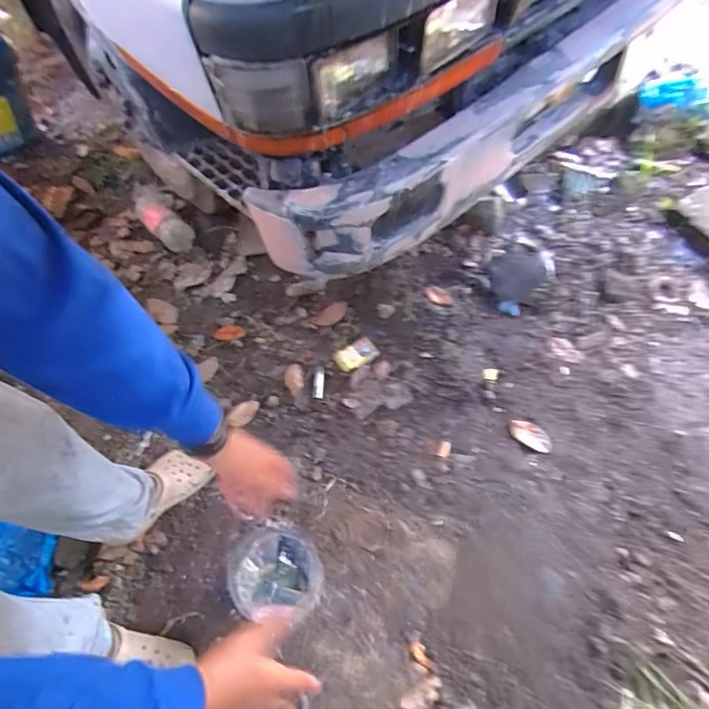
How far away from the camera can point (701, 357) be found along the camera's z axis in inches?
56.08

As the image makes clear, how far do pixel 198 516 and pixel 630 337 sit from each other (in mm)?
1251

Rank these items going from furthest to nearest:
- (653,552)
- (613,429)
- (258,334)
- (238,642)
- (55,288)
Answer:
(258,334)
(613,429)
(653,552)
(238,642)
(55,288)

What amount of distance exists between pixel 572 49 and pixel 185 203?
4.096 ft

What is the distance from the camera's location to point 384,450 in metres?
1.289

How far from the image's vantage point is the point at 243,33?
28.08 inches

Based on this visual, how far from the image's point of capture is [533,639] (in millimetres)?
1050

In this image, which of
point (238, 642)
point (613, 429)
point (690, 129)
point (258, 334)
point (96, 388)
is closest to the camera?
point (96, 388)

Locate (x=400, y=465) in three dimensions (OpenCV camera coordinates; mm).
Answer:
(111, 272, 1269)

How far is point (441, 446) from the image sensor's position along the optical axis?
129.5 cm

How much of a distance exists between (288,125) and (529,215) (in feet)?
3.511

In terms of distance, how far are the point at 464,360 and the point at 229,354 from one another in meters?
0.658

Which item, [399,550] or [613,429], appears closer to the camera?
[399,550]

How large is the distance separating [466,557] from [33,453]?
876mm

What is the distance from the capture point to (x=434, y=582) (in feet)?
3.729

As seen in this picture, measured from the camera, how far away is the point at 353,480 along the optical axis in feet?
4.110

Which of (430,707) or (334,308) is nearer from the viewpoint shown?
(430,707)

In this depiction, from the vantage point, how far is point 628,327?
149.0 centimetres

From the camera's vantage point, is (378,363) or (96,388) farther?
(378,363)

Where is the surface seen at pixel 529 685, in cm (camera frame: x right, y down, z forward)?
(34.9, 66.0, 103.5)

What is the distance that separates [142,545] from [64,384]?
2.920ft

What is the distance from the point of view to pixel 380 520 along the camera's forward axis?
1206 millimetres

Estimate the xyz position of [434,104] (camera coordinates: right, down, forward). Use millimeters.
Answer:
(156, -488, 1016)
